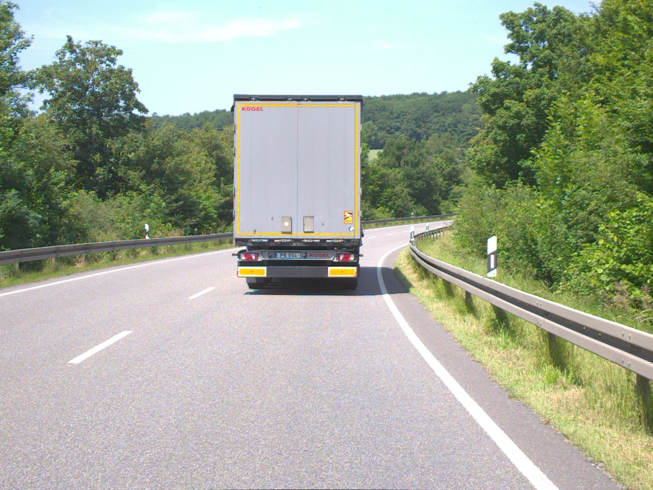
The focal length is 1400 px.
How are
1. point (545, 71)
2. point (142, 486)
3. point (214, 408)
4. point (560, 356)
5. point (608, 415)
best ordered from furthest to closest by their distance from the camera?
point (545, 71) → point (560, 356) → point (214, 408) → point (608, 415) → point (142, 486)

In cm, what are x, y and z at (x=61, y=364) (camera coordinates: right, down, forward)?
(-277, 124, 1462)

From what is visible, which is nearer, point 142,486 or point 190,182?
point 142,486

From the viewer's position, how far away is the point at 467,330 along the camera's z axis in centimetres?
1877

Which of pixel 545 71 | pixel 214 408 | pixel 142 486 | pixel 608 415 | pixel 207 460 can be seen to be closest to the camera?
pixel 142 486

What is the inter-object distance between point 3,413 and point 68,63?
67.4 metres

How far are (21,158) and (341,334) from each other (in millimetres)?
23212

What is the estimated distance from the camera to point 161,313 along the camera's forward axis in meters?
22.4

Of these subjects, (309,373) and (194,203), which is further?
(194,203)

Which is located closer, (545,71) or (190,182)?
(545,71)

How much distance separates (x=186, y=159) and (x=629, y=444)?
2591 inches

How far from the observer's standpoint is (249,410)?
11293 mm

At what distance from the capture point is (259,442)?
9.64m

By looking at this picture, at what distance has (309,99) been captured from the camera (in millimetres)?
26595

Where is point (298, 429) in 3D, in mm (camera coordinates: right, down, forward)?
(-204, 1343, 10248)

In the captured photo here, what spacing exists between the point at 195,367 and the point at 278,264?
12.9 metres

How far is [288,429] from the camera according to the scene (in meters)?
10.3

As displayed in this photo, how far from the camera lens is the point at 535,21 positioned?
196ft

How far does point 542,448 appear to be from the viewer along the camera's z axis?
9.57 m

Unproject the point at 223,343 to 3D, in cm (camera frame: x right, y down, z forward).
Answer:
(-128, 121, 1737)

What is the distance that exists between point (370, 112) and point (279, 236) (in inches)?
115

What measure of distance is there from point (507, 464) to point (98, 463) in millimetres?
2595

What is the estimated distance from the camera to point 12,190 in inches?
1548
